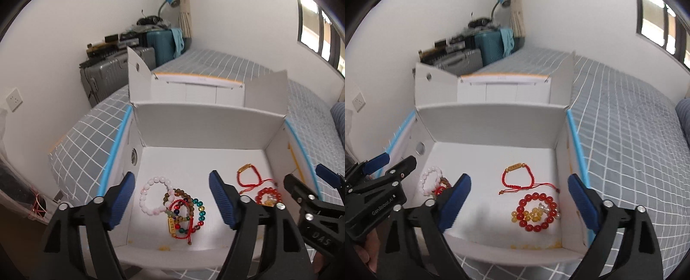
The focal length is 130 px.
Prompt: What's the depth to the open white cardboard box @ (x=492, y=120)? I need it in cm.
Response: approximately 26.0 centimeters

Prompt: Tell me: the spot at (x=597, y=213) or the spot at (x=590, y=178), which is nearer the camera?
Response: the spot at (x=597, y=213)

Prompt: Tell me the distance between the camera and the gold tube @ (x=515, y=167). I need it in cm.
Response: approximately 27.6 centimeters

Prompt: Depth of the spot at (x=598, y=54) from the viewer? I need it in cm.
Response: approximately 77.4 centimeters

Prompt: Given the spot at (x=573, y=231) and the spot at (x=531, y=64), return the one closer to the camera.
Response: the spot at (x=573, y=231)

